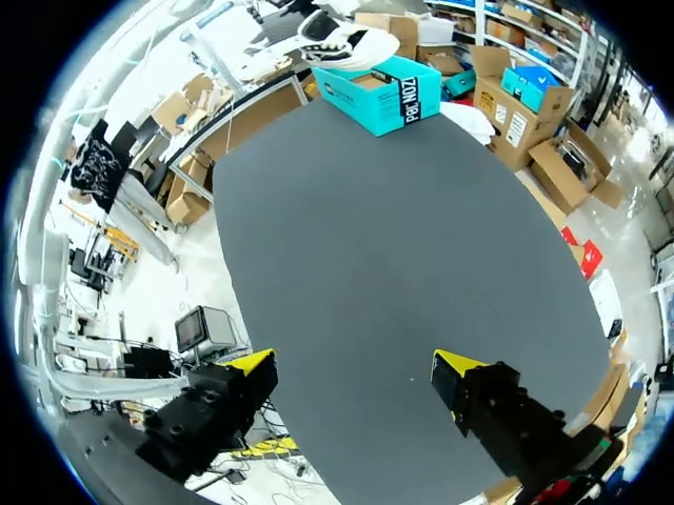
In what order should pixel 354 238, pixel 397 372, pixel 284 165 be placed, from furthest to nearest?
pixel 284 165, pixel 354 238, pixel 397 372

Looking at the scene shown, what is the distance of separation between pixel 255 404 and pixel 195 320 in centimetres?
115.1

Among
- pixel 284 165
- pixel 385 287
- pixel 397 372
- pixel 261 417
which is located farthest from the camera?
pixel 261 417

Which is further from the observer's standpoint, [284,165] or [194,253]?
[194,253]

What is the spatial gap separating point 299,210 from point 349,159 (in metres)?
0.17

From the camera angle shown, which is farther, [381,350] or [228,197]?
[228,197]

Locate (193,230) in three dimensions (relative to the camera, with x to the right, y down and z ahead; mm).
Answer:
(-1450, -348, 1628)

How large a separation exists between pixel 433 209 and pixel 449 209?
33 mm

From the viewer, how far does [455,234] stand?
378mm

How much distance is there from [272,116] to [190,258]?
1340 mm

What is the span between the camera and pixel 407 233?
39.8 centimetres

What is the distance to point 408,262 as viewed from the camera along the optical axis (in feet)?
1.25

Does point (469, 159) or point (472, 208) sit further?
point (469, 159)

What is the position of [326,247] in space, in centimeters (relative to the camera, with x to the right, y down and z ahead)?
(-4.7, -4.0, 42.1)

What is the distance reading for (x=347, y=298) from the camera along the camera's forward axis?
38.3 centimetres

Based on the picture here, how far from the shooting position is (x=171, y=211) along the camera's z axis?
1366mm

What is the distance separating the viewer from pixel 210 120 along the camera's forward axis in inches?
35.25

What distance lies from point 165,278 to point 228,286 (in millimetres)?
964

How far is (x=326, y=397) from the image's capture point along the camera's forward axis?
1.103ft

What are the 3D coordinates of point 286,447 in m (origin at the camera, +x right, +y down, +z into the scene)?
(-0.373, 1.029, 0.926)

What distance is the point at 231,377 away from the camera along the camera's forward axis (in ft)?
0.24

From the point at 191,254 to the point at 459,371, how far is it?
2.05 meters

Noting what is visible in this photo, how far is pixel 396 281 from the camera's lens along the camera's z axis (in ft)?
1.23
